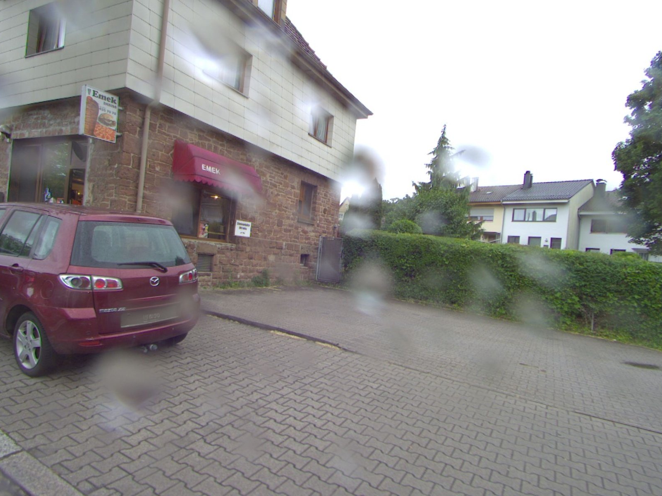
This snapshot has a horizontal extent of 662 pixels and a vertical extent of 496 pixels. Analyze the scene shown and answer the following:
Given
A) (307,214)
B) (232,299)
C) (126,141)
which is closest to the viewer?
(126,141)

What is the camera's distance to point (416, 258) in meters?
12.9

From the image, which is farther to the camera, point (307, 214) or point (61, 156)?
point (307, 214)

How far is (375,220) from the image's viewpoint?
40231 mm

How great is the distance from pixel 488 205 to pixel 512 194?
2.58 m

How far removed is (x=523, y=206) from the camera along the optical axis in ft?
132

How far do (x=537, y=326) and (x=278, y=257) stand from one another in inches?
302

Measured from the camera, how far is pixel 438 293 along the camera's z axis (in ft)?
41.2

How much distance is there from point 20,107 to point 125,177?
13.8 feet

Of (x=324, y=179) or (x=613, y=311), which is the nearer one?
(x=613, y=311)

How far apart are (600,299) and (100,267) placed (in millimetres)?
11502

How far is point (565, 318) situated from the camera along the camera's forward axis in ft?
36.0

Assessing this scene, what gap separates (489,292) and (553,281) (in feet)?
5.47

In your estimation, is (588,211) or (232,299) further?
(588,211)

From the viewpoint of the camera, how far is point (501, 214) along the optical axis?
4170cm

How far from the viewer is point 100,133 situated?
7844 millimetres

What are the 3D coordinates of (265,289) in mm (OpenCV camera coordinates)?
(-1868, 1141, 11613)

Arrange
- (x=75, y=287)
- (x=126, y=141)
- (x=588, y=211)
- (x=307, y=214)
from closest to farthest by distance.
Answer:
1. (x=75, y=287)
2. (x=126, y=141)
3. (x=307, y=214)
4. (x=588, y=211)

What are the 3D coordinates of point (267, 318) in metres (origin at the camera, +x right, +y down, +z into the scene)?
(-1.10, 1.19, 7.07)

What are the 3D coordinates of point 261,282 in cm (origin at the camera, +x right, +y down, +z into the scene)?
(-202, 98, 1185)

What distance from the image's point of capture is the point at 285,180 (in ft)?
42.5

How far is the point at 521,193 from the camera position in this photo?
41998 mm

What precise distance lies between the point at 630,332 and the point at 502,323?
9.75 ft
